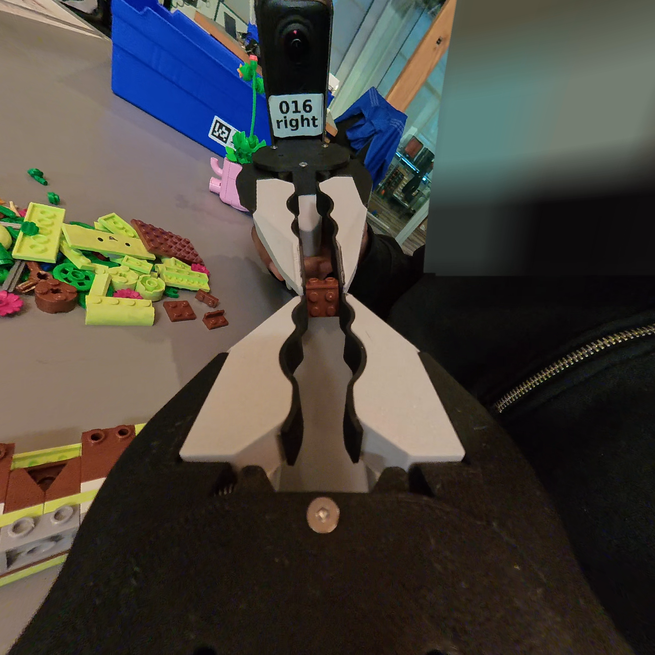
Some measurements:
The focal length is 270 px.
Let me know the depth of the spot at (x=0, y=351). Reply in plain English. The range from the camera to the spot at (x=0, y=351) is 12.4cm.
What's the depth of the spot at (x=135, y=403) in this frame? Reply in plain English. From the lens, the spot at (x=135, y=403) is about 14.2cm away.
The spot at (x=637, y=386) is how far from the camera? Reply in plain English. From the viewpoint of this photo, the spot at (x=637, y=386) is 13.2cm away.
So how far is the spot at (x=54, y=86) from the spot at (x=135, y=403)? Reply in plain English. Measured in 3D, the distance from the spot at (x=54, y=86) to the spot at (x=135, y=403) is 36.9cm.
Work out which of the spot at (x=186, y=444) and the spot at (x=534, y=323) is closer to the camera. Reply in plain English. Between the spot at (x=534, y=323) and the spot at (x=186, y=444), the nearer to the camera turns out to be the spot at (x=186, y=444).
